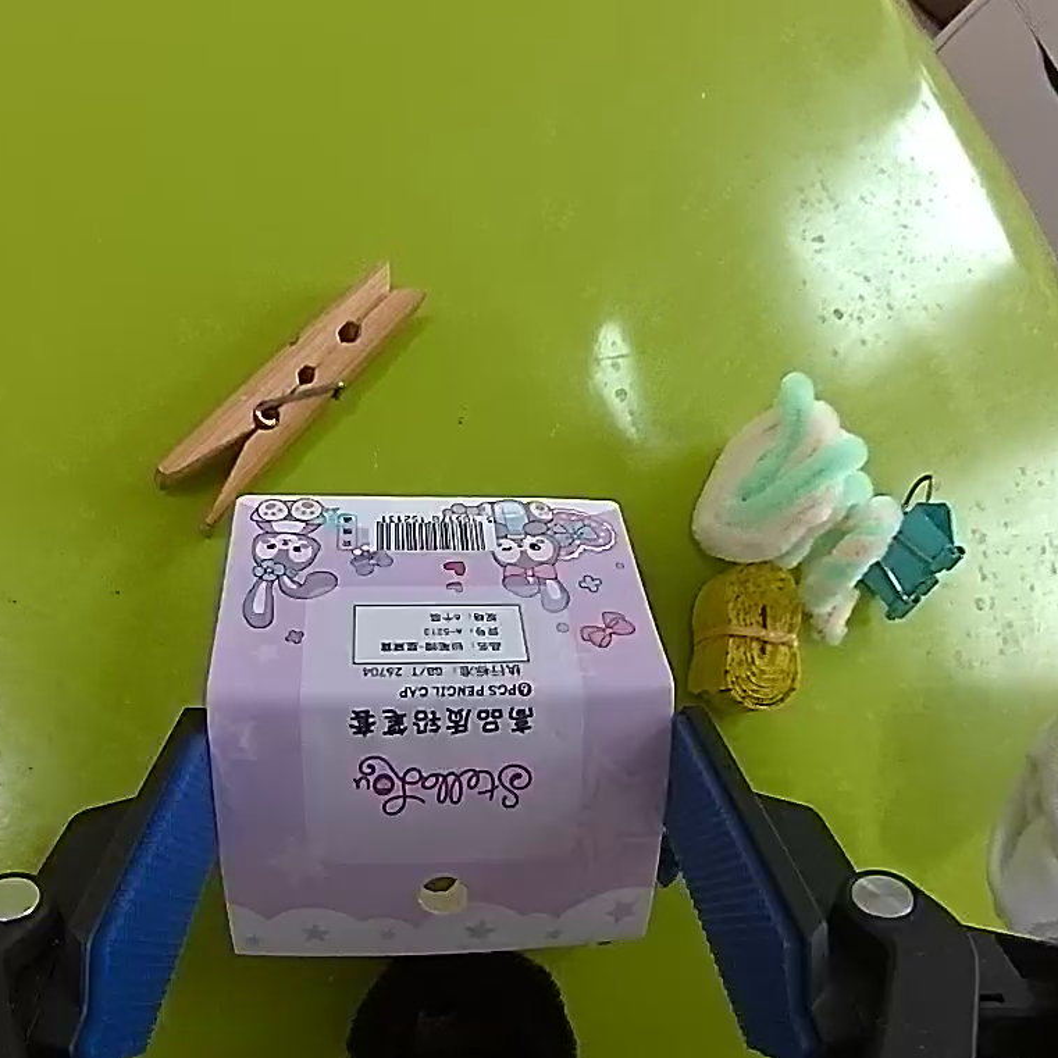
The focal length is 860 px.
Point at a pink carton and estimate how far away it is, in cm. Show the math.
Position in the image: (438, 697)
Endpoints: (209, 725), (669, 725)
Apparent size = 669 - 209 = 460 px
True size ≈ 6.3 cm
Depth = focal length × true size / apparent size = 860 × 6.3 / 460 = 11.8 cm
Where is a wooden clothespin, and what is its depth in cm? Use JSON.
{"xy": [277, 402], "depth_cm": 14.4}
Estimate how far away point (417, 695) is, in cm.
11.1
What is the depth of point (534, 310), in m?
0.177
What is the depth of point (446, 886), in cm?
11.6
